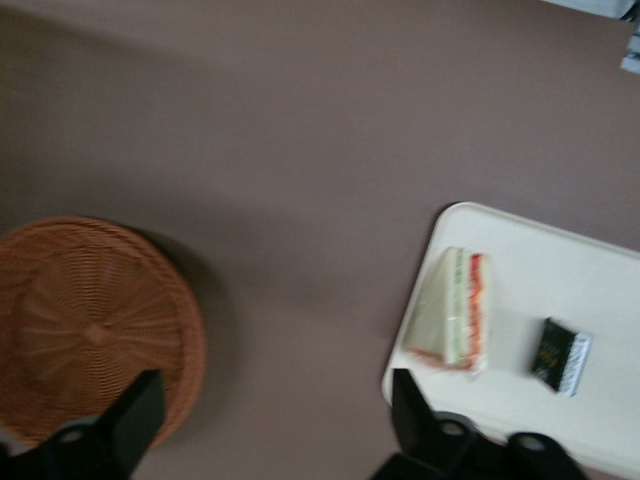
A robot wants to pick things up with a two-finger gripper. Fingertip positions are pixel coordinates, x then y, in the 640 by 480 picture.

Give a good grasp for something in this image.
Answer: [[541, 387], [571, 320]]

